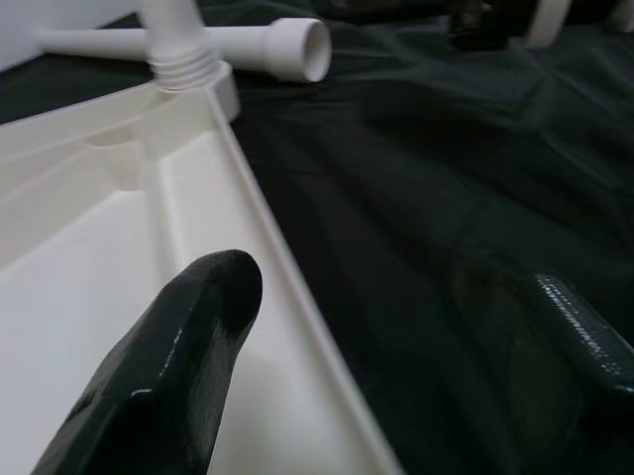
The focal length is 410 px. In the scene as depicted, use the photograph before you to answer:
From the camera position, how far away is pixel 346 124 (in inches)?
10.18

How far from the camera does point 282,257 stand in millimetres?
153

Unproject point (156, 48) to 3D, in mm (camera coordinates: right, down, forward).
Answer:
(-100, -113, 243)

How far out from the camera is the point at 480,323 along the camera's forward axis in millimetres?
89

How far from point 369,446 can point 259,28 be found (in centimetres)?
28.6

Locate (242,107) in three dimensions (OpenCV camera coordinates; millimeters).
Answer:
(-58, -95, 298)

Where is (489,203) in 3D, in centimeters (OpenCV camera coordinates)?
(7.9, -1.5, 18.9)

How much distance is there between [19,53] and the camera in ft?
1.406

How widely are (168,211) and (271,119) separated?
11.2 cm

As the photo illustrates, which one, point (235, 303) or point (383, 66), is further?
point (383, 66)

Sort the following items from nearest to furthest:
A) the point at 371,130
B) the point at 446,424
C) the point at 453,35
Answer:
the point at 446,424, the point at 453,35, the point at 371,130

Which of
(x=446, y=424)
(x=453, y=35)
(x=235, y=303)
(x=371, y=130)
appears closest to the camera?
(x=235, y=303)

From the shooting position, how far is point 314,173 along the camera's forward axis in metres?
0.227

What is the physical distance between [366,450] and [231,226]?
11.9 cm

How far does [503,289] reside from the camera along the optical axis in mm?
78

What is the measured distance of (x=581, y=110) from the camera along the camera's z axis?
23.2cm

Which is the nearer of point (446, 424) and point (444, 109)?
point (446, 424)

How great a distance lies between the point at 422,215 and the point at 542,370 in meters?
0.127

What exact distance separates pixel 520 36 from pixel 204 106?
17.6cm

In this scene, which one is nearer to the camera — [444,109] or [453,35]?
[453,35]

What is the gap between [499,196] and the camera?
19.1cm

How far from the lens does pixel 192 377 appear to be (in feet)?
0.199

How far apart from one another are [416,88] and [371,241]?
0.149m
